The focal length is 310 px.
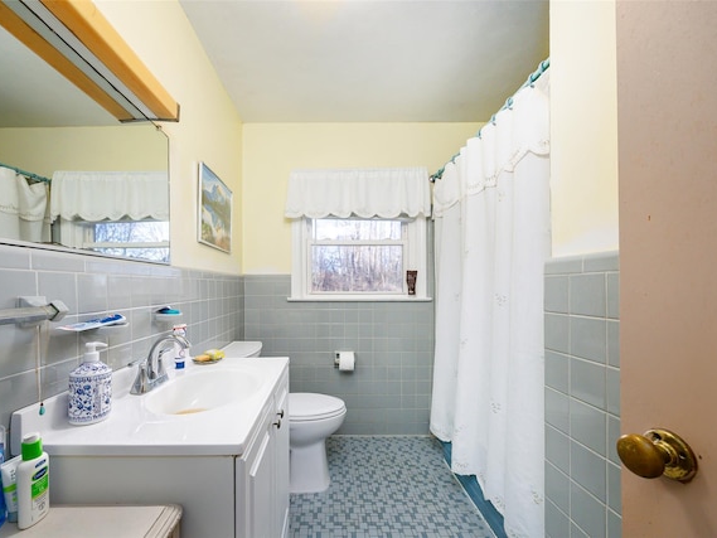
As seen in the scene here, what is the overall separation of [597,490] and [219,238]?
6.00 feet

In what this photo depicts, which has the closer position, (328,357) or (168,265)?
(168,265)

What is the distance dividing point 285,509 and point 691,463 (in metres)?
1.30

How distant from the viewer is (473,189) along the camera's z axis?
1601mm

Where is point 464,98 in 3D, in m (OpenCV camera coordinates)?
(0.68, -1.10, 2.06)

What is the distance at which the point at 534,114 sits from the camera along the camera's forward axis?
113cm

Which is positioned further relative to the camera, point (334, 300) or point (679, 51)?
point (334, 300)

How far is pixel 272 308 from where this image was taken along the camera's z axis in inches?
88.3

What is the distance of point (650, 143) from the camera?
0.42 m

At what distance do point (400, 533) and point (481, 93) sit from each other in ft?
8.01

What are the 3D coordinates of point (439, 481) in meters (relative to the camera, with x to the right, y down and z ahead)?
(0.44, 1.18, 1.75)

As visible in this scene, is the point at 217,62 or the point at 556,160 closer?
the point at 556,160

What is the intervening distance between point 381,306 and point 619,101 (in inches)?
74.0

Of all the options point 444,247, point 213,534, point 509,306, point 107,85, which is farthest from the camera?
point 444,247

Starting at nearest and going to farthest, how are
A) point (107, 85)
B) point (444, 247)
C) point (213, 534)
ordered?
1. point (213, 534)
2. point (107, 85)
3. point (444, 247)

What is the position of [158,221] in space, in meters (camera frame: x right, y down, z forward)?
(-0.73, -0.17, 1.12)

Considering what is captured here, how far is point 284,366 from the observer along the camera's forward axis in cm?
122

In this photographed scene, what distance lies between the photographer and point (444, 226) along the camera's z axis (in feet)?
6.64

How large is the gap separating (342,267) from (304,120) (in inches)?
43.3

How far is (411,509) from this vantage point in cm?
153

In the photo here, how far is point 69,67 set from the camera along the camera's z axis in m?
0.78

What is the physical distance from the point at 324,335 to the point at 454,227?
45.3 inches

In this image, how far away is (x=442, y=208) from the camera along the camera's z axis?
2.05 m
